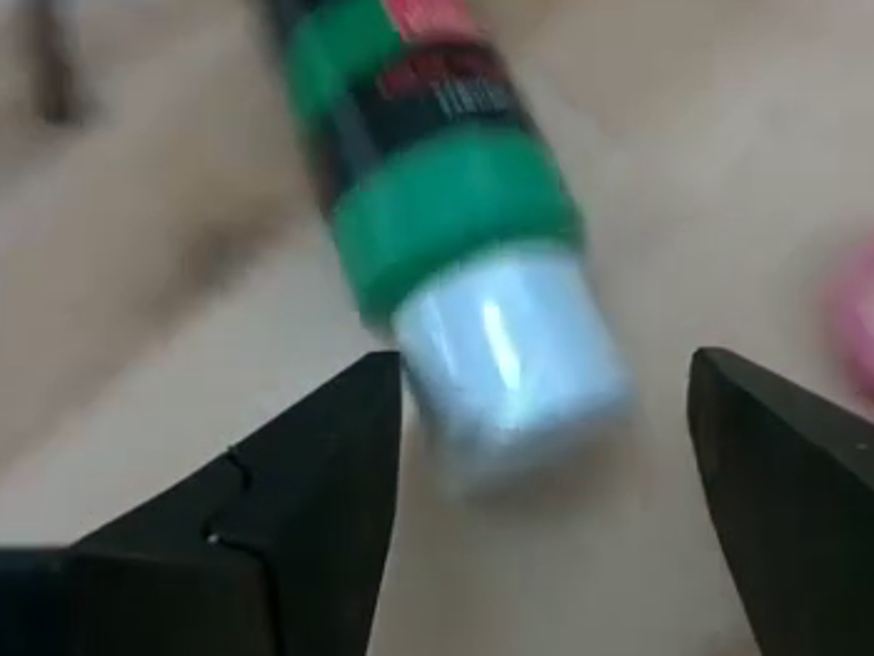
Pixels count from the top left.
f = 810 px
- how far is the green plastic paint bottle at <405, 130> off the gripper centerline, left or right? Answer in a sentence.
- With respect to the gripper tips, the lateral displacement of the green plastic paint bottle at <405, 130> is 2.0 centimeters to the left.
